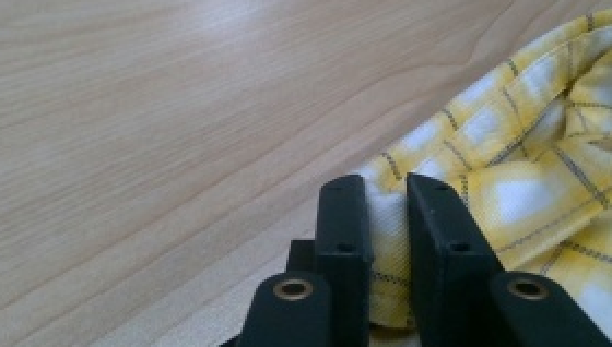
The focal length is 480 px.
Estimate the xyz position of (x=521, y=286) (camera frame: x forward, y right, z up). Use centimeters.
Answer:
(7.0, 3.3, -1.7)

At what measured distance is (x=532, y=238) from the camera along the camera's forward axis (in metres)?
0.116

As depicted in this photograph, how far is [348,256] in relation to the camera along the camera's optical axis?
0.256ft

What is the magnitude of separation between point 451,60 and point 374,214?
11.3 cm

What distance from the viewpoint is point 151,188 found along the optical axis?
146mm

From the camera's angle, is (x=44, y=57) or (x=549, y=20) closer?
(x=44, y=57)

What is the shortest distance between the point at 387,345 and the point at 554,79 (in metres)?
0.116

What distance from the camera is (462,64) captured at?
0.194m

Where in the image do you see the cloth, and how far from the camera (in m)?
(569, 188), 0.126 m

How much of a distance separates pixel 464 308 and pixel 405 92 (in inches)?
4.68

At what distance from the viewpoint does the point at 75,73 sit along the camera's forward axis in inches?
6.66

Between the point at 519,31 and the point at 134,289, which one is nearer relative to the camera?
the point at 134,289

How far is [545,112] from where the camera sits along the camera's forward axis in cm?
16.1

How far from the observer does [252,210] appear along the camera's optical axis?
0.145 m

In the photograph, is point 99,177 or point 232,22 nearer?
point 99,177

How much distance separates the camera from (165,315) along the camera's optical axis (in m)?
0.124

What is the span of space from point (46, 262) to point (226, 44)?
0.329 feet

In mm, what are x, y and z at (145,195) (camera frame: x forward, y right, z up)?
(144, -48, -7)
